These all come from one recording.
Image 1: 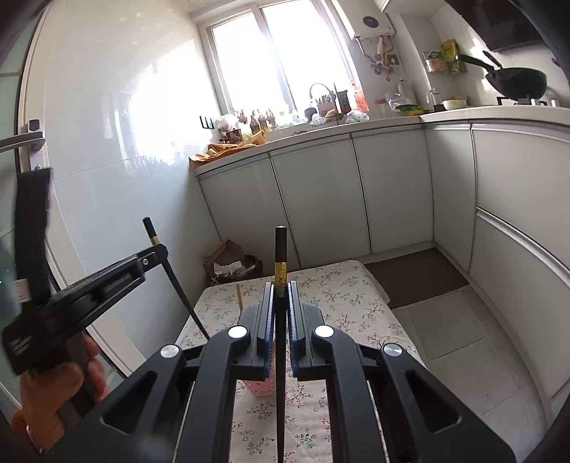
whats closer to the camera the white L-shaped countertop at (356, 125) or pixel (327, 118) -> the white L-shaped countertop at (356, 125)
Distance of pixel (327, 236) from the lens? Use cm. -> 110.3cm
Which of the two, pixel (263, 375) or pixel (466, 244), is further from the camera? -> pixel (466, 244)
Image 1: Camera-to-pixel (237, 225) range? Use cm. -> 114.1cm
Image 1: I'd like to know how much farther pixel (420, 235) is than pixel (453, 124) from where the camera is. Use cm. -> 47.1cm
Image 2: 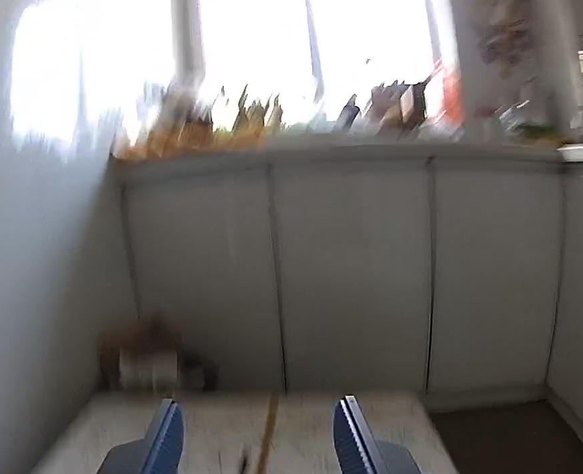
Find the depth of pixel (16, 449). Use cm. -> 50.2cm
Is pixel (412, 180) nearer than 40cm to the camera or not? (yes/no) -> no
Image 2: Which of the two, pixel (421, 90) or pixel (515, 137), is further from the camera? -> pixel (421, 90)
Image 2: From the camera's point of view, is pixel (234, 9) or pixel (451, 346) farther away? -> pixel (234, 9)
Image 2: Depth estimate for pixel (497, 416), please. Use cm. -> 100.9cm
